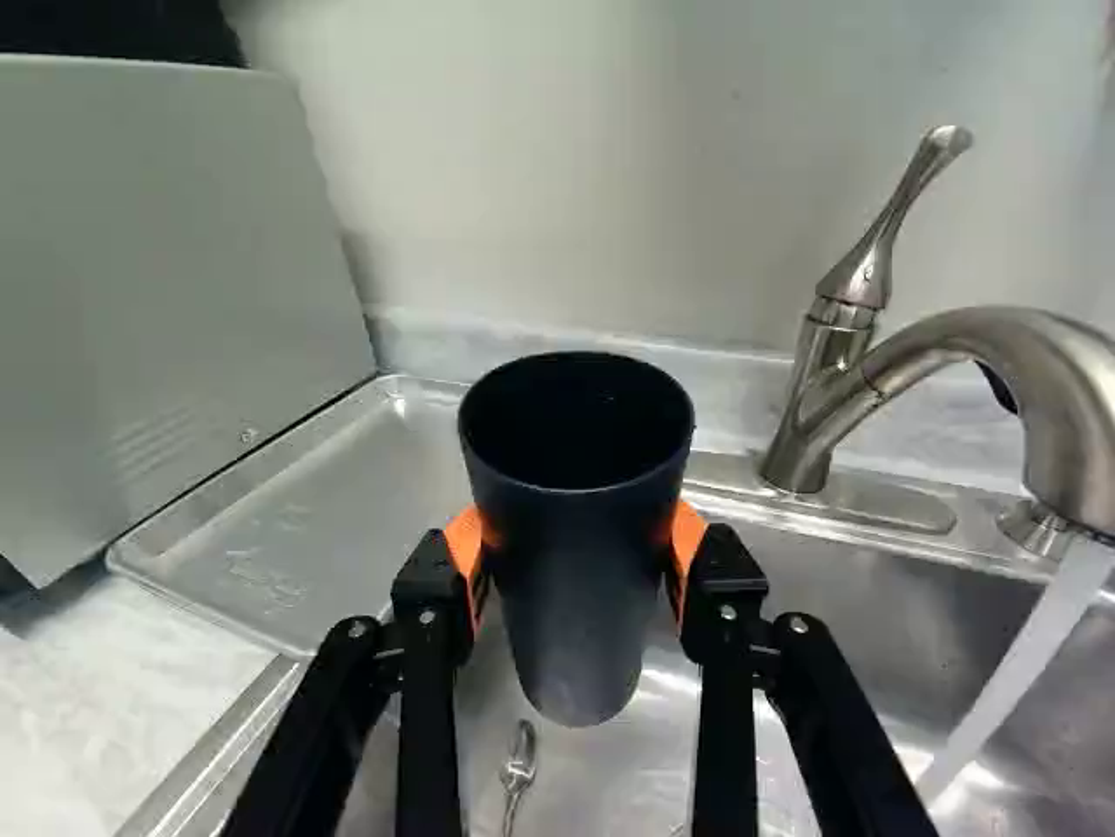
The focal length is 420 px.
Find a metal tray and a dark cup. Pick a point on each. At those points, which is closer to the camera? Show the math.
Metal tray: at (291, 541), depth ~ 33.7 cm
Dark cup: at (575, 436), depth ~ 19.2 cm
Comparison: 19.2 < 33.7
Answer: dark cup
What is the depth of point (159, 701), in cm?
23.7
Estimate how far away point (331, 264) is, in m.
0.435
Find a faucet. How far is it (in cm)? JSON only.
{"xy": [1051, 361], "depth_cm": 14.3}
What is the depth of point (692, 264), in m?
0.408
